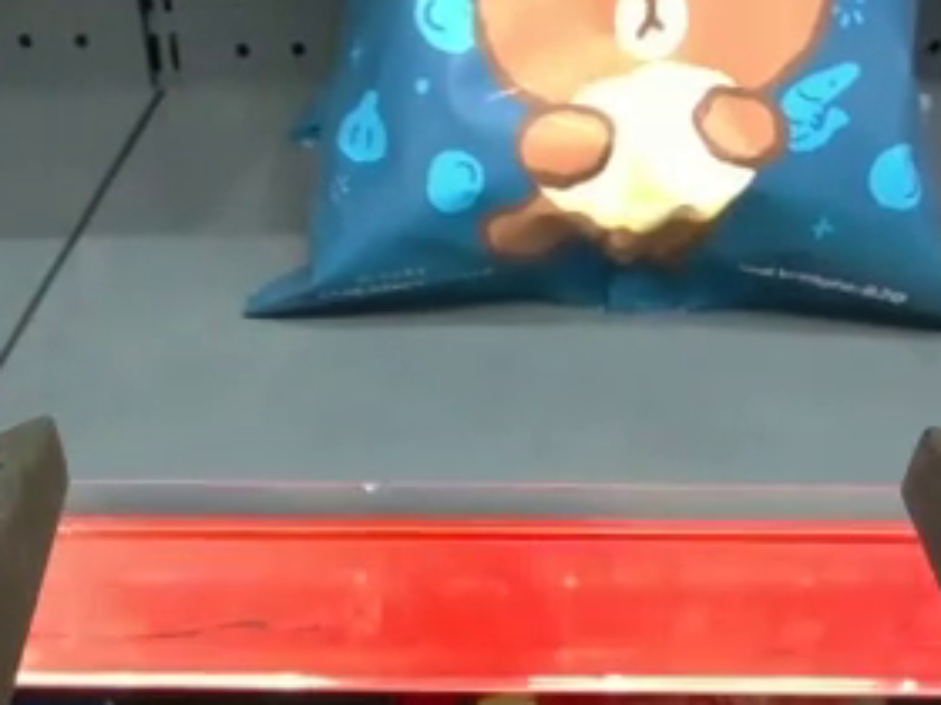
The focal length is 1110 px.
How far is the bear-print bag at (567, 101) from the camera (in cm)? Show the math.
Physical size ~ 16.3 cm
Edge pixels: (321, 97), (919, 108)
Size in the image = sqrt((919 - 321)**2 + (108 - 97)**2) = 598 px
Distance from the camera = focal length * physical size / size in the image = 1110 * 16.3 / 598 = 30.3 cm
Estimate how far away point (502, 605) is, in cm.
26.2
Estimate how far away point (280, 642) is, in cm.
26.5
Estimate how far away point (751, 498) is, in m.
0.259
